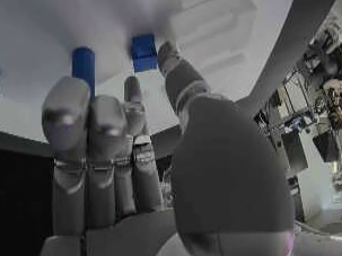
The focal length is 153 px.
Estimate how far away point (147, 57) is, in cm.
10.9
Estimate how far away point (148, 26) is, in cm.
10.6
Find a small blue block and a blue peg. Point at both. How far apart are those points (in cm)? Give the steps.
Small blue block: pixel (145, 52), depth ≈ 10.8 cm
Blue peg: pixel (83, 60), depth ≈ 9.0 cm
Offset in the image plane ≈ 4.1 cm
Depth offset = 10.8 - 9.0 = 1.8 cm
Total distance = √(offset in the image plane² + depth offset²) = √(4.1² + 1.8²) = 4.5 cm
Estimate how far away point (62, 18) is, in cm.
7.5
